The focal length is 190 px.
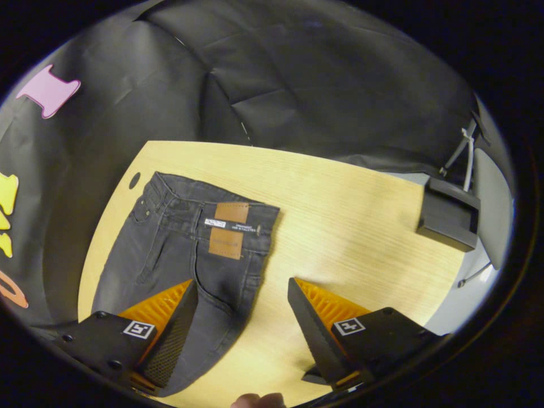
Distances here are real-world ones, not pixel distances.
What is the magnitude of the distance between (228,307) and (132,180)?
18.24 inches

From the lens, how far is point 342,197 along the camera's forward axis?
157 mm

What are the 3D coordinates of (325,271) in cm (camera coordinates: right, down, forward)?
(4.5, 6.1, 13.4)

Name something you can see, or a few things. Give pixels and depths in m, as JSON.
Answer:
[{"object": "waist", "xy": [217, 218], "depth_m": 0.174}]

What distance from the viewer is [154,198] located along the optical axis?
10.44 inches

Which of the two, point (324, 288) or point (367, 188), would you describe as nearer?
point (324, 288)

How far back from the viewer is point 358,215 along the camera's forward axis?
0.476ft

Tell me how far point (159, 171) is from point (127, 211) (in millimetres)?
137

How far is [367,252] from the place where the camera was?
0.422 feet

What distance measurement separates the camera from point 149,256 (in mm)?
199

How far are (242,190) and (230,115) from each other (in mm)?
709

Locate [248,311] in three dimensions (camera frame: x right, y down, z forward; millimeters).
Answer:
(-16, 107, 133)

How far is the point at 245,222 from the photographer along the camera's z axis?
161 mm

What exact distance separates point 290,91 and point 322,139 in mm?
325

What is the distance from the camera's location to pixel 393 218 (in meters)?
0.131

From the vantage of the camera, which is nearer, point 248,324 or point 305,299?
point 305,299

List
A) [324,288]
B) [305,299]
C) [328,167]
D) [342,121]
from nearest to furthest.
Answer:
[305,299] < [324,288] < [328,167] < [342,121]

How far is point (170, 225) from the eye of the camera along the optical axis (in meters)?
0.200
